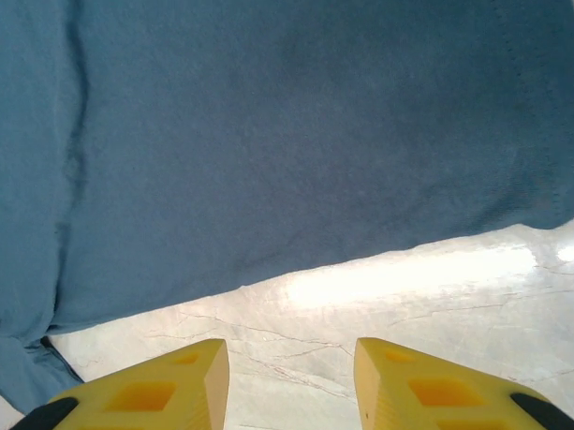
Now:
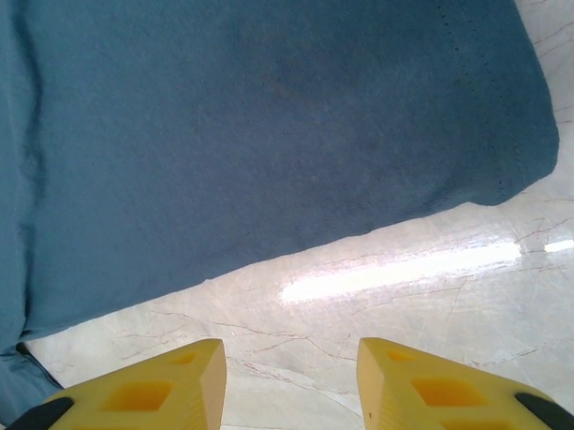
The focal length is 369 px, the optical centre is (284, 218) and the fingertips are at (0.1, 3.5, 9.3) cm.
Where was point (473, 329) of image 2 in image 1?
[513, 346]
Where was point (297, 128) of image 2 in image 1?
[347, 144]
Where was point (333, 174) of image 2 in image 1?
[381, 190]
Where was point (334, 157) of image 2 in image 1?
[384, 174]
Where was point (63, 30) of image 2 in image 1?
[114, 38]
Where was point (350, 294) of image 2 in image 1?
[389, 306]
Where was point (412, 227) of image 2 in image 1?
[458, 244]
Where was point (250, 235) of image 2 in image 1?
[291, 245]
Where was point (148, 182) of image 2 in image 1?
[189, 188]
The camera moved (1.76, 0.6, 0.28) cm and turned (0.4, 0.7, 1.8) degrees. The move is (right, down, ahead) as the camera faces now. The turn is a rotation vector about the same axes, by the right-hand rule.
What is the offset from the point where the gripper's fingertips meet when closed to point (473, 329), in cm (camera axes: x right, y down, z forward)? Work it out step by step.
In image 1: (513, 346)
Lens distortion: small
Corrected for the turn = (513, 346) rotated by (-0.4, -0.7, -1.8) degrees = (511, 341)
Parallax in x = 511 - 473 = 38 px
Pixels from centre = 511 - 284 = 227 px
Depth = (focal length × move right - pixels from centre × move ahead) / parallax = (369 × 1.76 - 227 × 0.28) / 38 = (649.44 - 63.56) / 38 = 585.88 / 38 = 15.4 cm
Right of the camera = (x - centre x) × depth / focal length = (473 - 284) × 15.4 / 369 = 7.9 cm
Down from the camera = (y - centre y) × depth / focal length = (329 - 218) × 15.4 / 369 = 4.6 cm
From the fingertips = (right, down, depth) - fingertips = (7.9, 4.6, 15.4) - (0.1, 3.5, 9.3) = (7.8, 1.1, 6.1) cm
Between the fingers? no
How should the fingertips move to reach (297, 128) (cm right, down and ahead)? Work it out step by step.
In image 1: (347, 144)
Lens distortion: small
Corrected for the turn = (347, 144) rotated by (-0.4, -0.7, -1.8) degrees = (340, 145)
Parallax in x = 340 - 297 = 43 px
Pixels from centre = 340 - 284 = 56 px
Depth = (focal length × move right - pixels from centre × move ahead) / parallax = (369 × 1.76 - 56 × 0.28) / 43 = (649.44 - 15.68) / 43 = 633.76 / 43 = 14.7 cm
Right of the camera = (x - centre x) × depth / focal length = (297 - 284) × 14.7 / 369 = 0.5 cm
Down from the camera = (y - centre y) × depth / focal length = (128 - 218) × 14.7 / 369 = -3.6 cm
From the fingertips = (right, down, depth) - fingertips = (0.5, -3.6, 14.7) - (0.1, 3.5, 9.3) = (0.4, -7.1, 5.4) cm
Between the fingers? no
